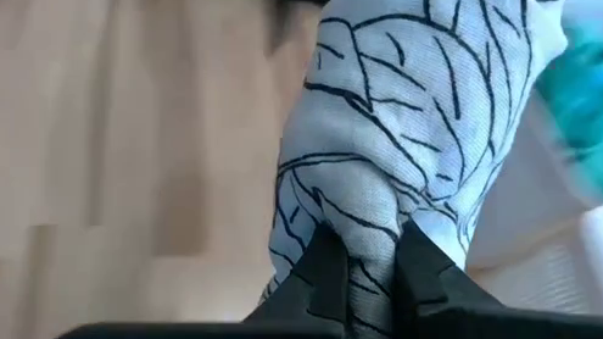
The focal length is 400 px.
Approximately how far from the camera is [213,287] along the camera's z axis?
337mm

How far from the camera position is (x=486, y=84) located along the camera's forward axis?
0.302 feet

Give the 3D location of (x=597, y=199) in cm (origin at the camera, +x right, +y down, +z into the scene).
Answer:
(18.8, 1.9, 24.4)

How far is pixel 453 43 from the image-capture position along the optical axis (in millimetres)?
90

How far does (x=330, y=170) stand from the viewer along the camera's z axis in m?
0.09

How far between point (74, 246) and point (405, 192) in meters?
0.30

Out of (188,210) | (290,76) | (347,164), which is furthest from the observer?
(290,76)

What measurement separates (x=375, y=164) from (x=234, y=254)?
294 millimetres

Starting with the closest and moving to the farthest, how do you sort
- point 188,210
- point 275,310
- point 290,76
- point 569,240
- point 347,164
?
point 275,310 < point 347,164 < point 569,240 < point 188,210 < point 290,76

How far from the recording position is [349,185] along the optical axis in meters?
0.09

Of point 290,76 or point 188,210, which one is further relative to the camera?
point 290,76

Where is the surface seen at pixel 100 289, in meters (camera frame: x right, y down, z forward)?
(-0.153, 0.092, 0.300)

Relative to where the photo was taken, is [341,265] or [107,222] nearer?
[341,265]

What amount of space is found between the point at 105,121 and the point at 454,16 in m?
0.36

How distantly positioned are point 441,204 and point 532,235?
238 millimetres

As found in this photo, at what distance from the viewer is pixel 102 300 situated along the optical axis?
297mm

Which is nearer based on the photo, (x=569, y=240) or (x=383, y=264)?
(x=383, y=264)

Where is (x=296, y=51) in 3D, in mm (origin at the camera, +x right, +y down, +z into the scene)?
(-7, -163, 549)

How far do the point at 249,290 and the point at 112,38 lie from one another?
0.31 metres

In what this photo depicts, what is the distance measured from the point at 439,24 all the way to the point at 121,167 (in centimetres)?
33.1

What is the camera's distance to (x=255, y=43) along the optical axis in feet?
1.71

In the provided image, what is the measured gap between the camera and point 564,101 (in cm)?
32.7

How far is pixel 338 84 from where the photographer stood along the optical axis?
0.10 meters
